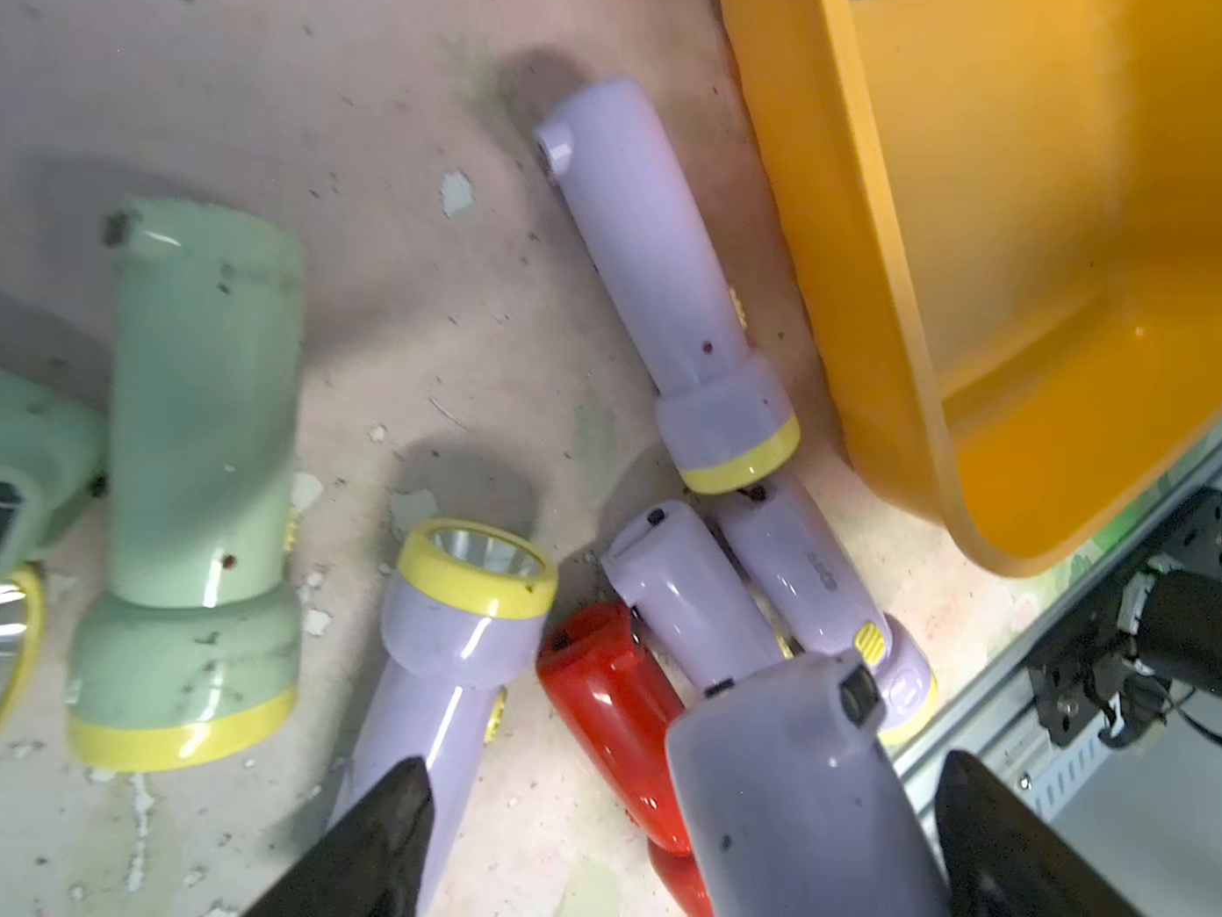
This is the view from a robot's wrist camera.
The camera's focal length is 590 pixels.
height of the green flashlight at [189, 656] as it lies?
Roughly 1.8 in

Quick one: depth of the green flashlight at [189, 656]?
Roughly 5.2 in

